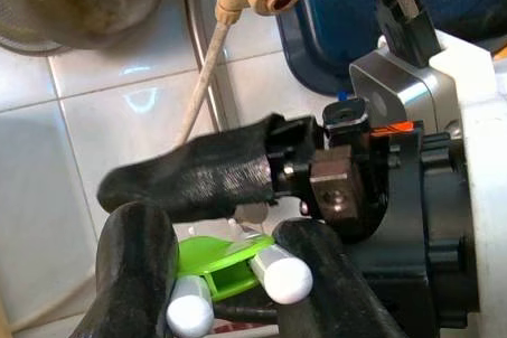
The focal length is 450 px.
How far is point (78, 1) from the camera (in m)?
0.395
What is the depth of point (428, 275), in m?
0.106
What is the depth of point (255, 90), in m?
0.542
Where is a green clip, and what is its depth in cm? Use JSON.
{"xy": [218, 260], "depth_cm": 9.6}
